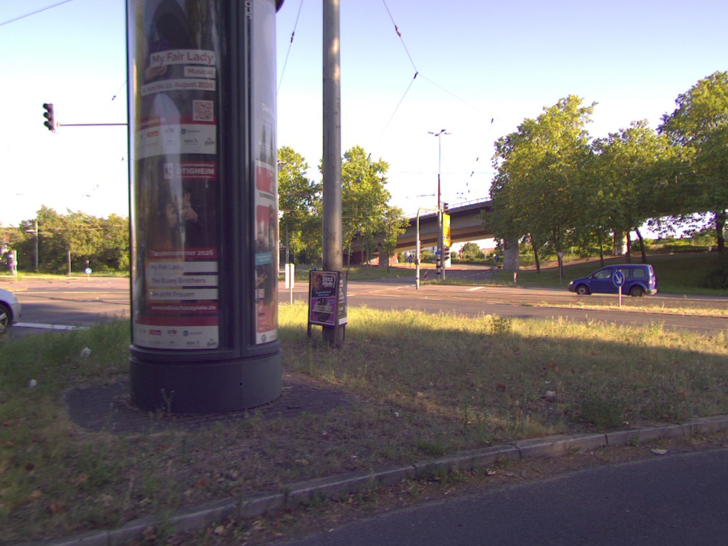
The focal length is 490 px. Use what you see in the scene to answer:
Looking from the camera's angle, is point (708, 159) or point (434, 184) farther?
point (434, 184)

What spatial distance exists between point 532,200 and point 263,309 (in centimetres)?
4901

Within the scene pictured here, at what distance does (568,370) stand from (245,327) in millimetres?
4624

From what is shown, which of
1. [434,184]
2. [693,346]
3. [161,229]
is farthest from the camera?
[434,184]

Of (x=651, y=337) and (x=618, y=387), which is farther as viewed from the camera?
(x=651, y=337)

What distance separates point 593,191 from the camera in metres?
41.9

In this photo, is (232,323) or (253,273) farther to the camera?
(253,273)

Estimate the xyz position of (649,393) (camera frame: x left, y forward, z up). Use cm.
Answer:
(-313, 572, -128)

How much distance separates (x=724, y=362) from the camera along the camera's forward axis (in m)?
8.00

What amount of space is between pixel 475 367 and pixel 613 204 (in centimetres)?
4155

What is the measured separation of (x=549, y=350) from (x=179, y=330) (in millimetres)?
5794

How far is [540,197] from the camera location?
2108 inches

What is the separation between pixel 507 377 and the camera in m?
6.26

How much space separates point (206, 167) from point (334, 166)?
13.1 ft

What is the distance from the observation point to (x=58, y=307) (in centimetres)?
1388

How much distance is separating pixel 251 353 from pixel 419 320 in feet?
22.2

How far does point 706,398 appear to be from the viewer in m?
5.78

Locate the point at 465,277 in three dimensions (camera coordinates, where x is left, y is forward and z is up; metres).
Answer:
(-8.94, 45.29, -0.35)

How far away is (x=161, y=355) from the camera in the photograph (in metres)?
4.22

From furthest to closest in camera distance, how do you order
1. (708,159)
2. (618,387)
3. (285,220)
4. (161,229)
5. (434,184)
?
(285,220), (434,184), (708,159), (618,387), (161,229)

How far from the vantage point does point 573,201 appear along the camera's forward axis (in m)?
44.8

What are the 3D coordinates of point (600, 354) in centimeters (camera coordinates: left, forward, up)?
(-368, 807, -122)

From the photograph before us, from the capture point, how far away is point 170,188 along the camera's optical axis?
4.30 m
